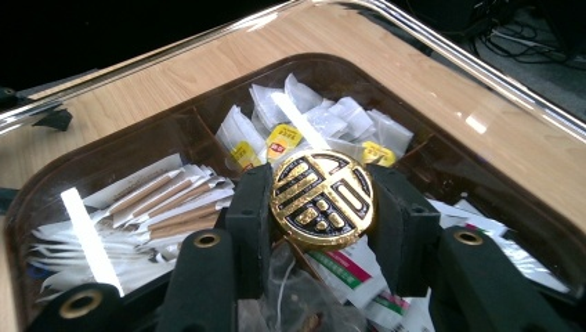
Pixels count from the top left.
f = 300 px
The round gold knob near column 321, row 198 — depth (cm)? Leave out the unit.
9.0
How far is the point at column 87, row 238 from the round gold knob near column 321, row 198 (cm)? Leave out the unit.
16.5
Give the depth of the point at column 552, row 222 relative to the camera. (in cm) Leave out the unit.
16.8
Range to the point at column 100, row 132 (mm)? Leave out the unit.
291
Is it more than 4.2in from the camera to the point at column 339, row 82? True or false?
True
